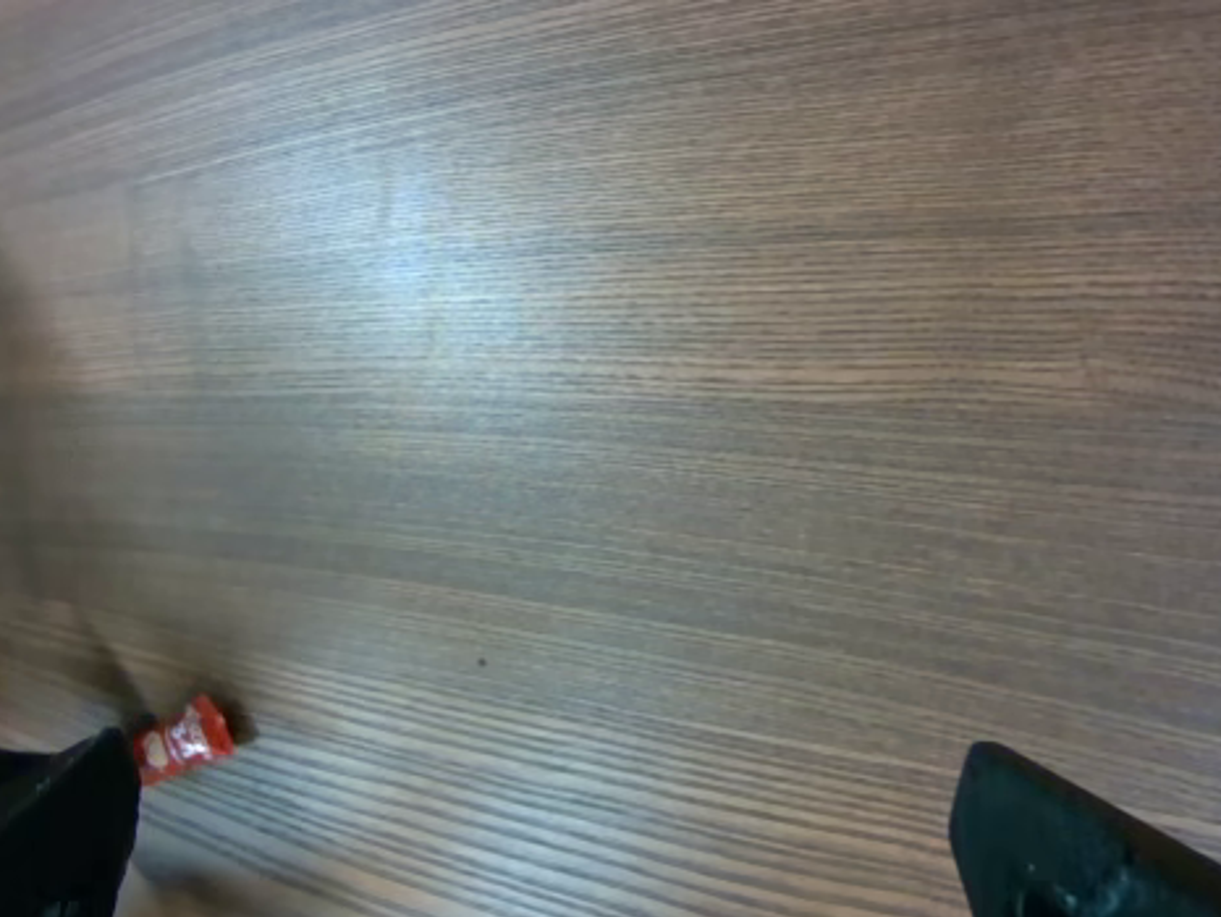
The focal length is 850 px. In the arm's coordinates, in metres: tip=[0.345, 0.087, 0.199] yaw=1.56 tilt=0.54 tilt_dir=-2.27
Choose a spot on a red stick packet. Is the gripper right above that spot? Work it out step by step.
Red stick packet: pixel (189, 742)
Going straight down, the gripper lands at: (811, 518)
Gap right in the picture ≈ -0.290 m
Gap up in the picture ≈ -0.130 m
Picture right, in the arm's axes = (cos(yaw), sin(yaw)) = (cos(1.56), sin(1.56)) = (0.011, 1.000)
Picture up, in the arm's axes = (-sin(yaw), cos(yaw)) = (-1.000, 0.011)
Move = gap right × picture right + gap up × picture up = -0.290 × (0.011, 1.000) + (-0.130) × (-1.000, 0.011) = (0.127, -0.291) m
Goal = tip + move = (0.345, 0.087) + (0.127, -0.291) = (0.472, -0.204) m
Length of the move = √(0.127² + (-0.291)²) = 0.318 m
Lined up (within 0.02 m)? 0.318 ≥ 0.02, so no
